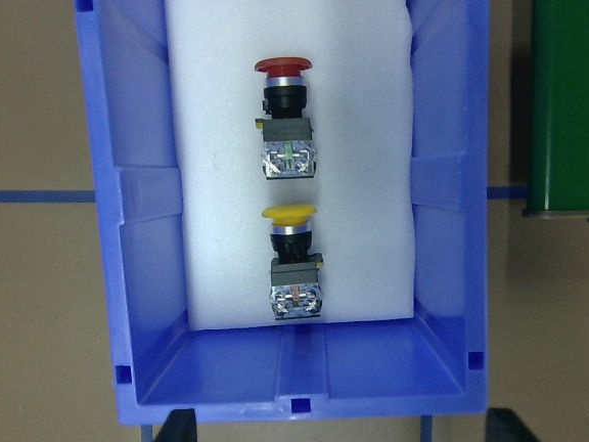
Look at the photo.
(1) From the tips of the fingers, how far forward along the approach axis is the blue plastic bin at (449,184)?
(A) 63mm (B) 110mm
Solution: (B)
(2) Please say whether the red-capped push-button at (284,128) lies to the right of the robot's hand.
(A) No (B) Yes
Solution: (A)
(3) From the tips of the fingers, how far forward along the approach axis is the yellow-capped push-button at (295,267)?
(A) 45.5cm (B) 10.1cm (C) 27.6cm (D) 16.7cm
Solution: (D)
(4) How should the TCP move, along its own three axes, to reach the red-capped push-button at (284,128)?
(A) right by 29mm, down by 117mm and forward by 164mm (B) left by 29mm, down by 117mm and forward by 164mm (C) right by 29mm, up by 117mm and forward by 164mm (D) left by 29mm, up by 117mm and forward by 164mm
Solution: (D)
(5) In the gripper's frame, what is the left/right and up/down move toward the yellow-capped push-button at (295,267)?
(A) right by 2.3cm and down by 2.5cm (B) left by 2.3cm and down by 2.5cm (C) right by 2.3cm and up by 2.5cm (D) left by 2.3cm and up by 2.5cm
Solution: (D)
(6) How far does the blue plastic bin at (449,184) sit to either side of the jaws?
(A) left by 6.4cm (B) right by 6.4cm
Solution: (B)
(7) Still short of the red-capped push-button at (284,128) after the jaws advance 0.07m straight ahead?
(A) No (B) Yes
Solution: (B)
